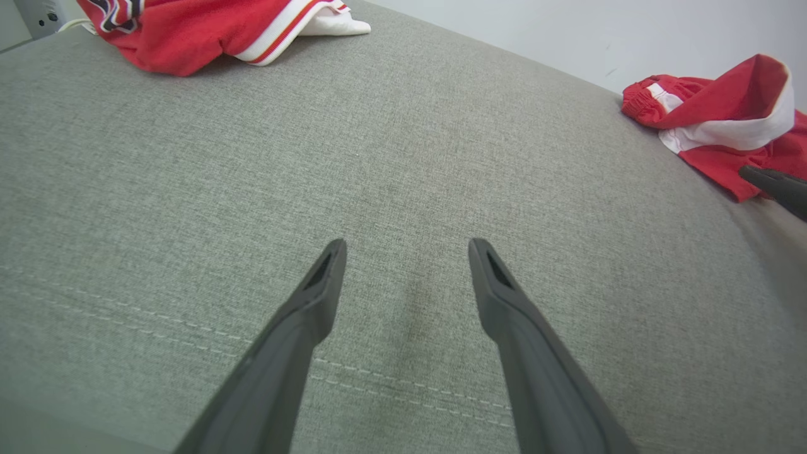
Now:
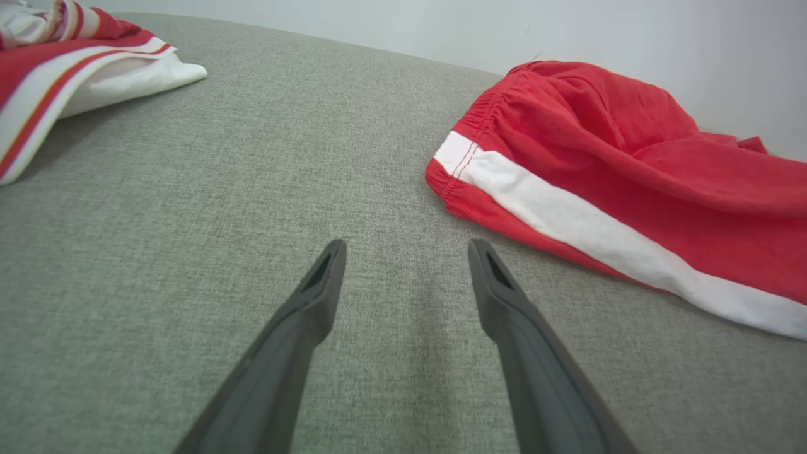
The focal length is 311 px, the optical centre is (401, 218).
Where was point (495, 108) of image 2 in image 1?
moved
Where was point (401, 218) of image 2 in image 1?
[506, 141]
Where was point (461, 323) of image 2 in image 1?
[541, 205]
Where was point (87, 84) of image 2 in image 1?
[315, 16]
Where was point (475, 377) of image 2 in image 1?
[548, 234]
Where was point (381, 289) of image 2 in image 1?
[491, 174]
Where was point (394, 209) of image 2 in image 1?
[501, 135]
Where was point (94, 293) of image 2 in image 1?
[325, 132]
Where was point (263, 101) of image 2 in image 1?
[410, 55]
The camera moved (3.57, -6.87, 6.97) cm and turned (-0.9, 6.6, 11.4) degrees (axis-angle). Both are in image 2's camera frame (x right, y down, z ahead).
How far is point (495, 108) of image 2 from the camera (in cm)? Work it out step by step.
Same point in image 1: it moved, so can't triangulate
Depth by eye ≈ 15.2 cm
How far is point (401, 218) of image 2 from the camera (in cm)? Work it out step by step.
Same point in image 1: (506, 141)
Lens distortion: small
Corrected for the turn = (506, 141) rotated by (0.9, -6.6, -11.4) degrees = (451, 123)
Shift in y = 123 - 218 = -95 px
Pixels from centre = 123 - 218 = -95 px
Depth = (focal length * move down - pixels from centre * move ahead) / shift = (311 * (-6.87) - (-95) * 6.97) / (-95) = (-2136.57 - (-662.15)) / (-95) = -1474.42 / (-95) = 15.5 cm
